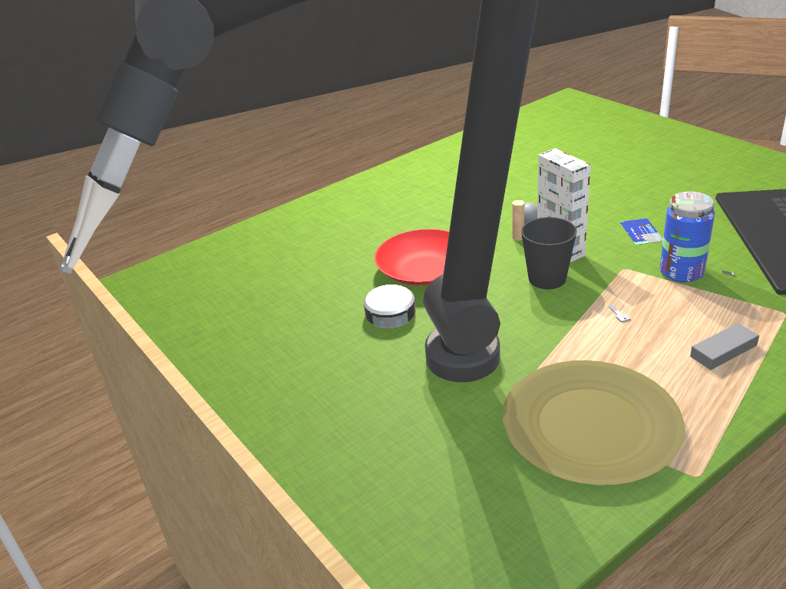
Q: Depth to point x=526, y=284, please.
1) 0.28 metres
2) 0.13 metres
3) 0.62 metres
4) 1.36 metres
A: 4
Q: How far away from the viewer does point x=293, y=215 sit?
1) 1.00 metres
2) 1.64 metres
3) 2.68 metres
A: 2
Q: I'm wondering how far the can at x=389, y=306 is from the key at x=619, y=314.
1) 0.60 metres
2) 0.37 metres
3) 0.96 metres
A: 2
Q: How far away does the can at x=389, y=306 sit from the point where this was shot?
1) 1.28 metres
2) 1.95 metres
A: 1
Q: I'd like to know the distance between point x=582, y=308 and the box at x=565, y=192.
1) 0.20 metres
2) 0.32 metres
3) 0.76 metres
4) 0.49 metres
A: 1
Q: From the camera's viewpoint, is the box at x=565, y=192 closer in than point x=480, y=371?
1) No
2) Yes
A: 1
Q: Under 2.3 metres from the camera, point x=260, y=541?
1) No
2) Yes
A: 2
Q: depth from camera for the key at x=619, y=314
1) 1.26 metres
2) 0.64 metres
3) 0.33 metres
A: 1
